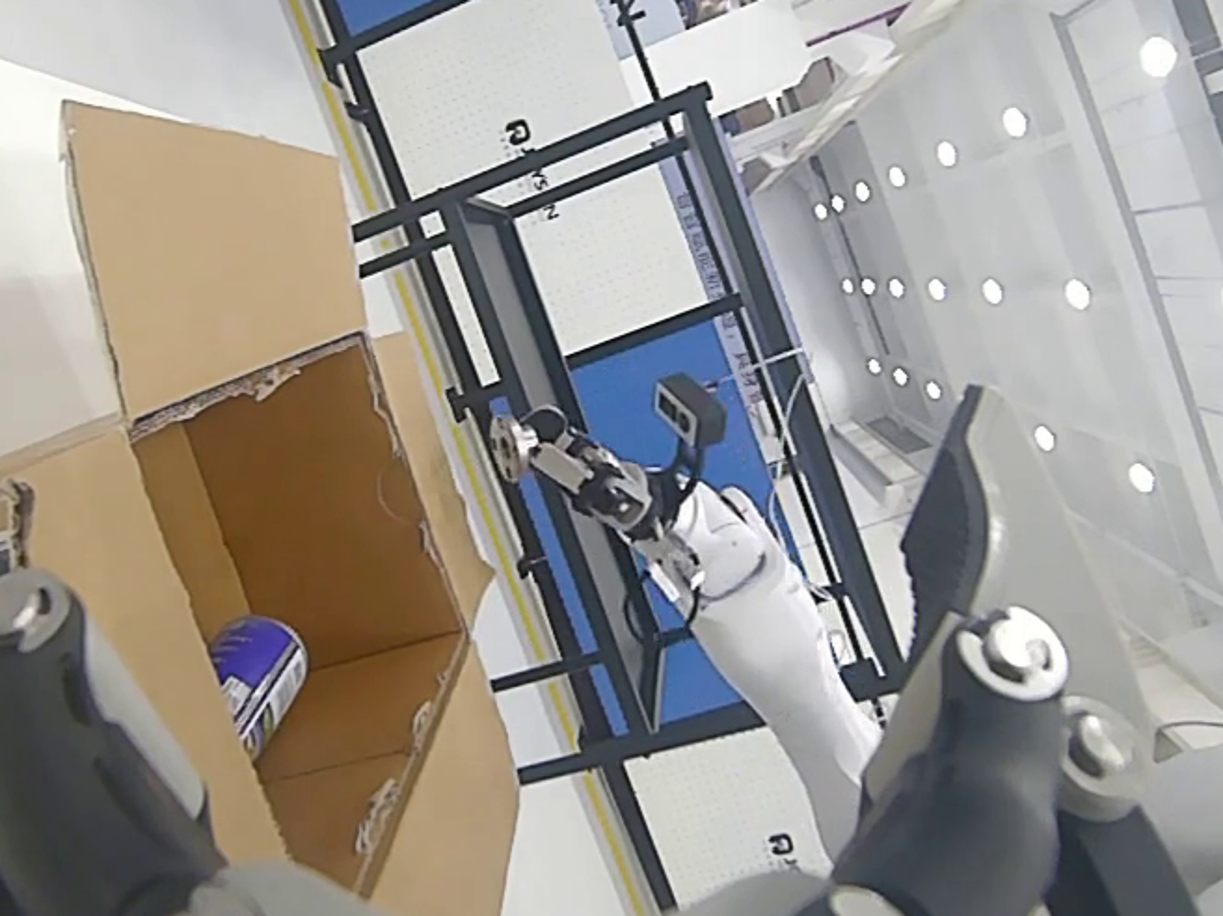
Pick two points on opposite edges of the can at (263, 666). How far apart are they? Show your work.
Real size ≈ 6.8 cm
Opposite edges: (247, 616), (281, 721)
Size in pixels = √((281 − 247)² + (721 − 616)²) = 110 px
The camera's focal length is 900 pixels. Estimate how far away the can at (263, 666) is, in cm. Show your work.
Depth = focal length × real size / size in pixels = 900 × 6.8 / 110 = 55.6 cm
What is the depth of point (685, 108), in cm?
108.6
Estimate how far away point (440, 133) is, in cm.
329.0
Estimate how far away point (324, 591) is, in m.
0.65
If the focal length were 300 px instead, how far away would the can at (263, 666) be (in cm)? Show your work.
Depth = focal length × real size / size in pixels = 300 × 6.8 / 110 = 18.5 cm
